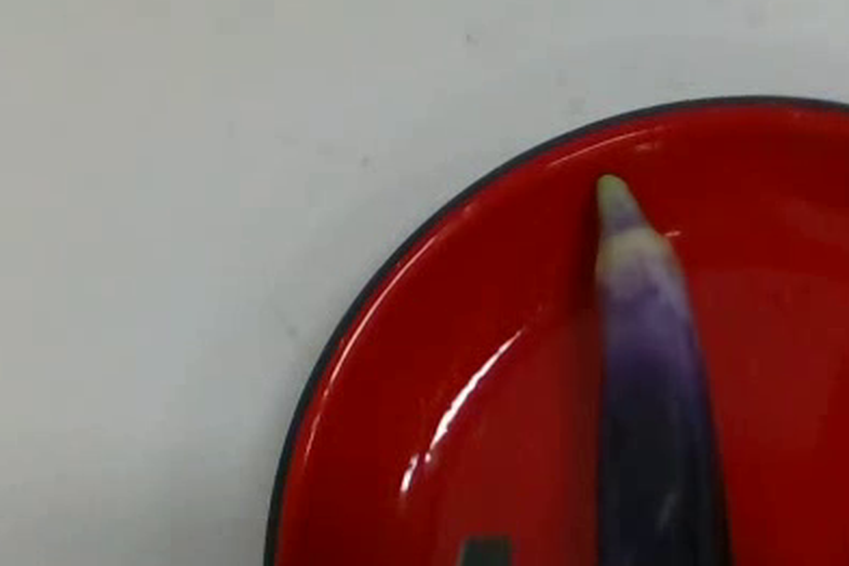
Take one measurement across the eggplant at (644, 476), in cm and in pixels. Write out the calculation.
Physical size ≈ 3.0 cm
Edge pixels: (599, 476), (720, 476)
Apparent size = 720 - 599 = 121 px
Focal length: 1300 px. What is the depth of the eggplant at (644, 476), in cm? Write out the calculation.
Depth = focal length × physical size / apparent size = 1300 × 3.0 / 121 = 32.2 cm
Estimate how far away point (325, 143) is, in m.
0.369
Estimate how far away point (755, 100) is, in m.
0.330
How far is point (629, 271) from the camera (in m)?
0.326
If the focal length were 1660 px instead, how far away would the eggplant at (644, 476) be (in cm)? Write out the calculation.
Depth = focal length × physical size / apparent size = 1660 × 3.0 / 121 = 41.2 cm
